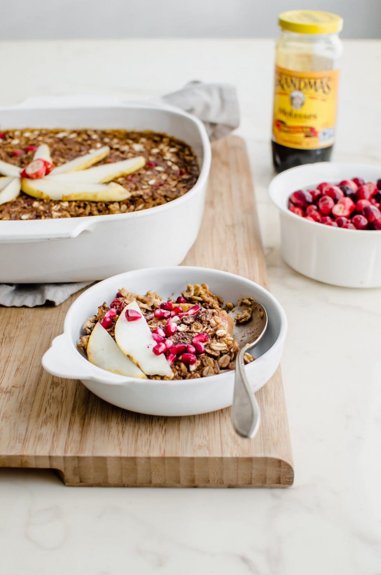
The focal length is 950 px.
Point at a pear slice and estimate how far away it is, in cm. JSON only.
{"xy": [73, 190], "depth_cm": 83.2}
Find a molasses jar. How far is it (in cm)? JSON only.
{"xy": [305, 88], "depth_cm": 93.6}
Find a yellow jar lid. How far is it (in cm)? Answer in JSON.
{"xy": [310, 21], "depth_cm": 93.2}
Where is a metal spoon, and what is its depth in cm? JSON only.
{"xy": [242, 384], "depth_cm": 62.4}
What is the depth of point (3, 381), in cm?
70.9
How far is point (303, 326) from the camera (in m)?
0.799
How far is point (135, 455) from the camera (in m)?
0.641
